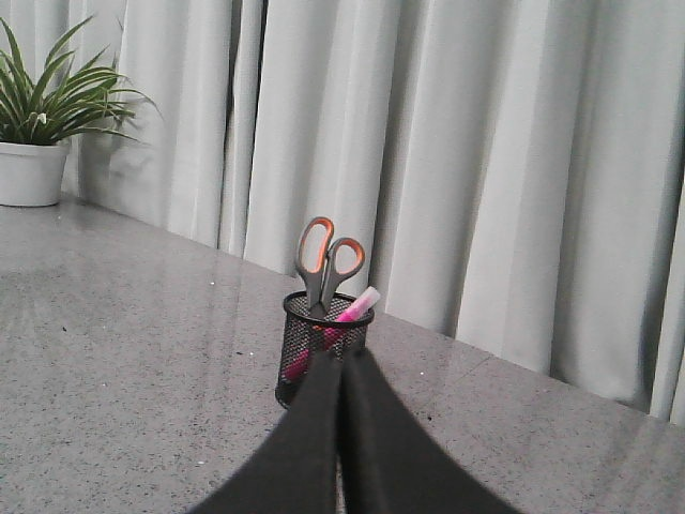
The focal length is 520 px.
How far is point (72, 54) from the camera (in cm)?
118.2
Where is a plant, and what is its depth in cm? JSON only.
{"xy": [44, 111], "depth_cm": 106.5}
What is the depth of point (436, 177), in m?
0.727
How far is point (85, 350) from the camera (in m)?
0.543
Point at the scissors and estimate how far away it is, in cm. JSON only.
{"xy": [324, 277], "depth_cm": 54.0}
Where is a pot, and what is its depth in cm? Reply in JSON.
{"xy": [32, 170], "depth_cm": 107.0}
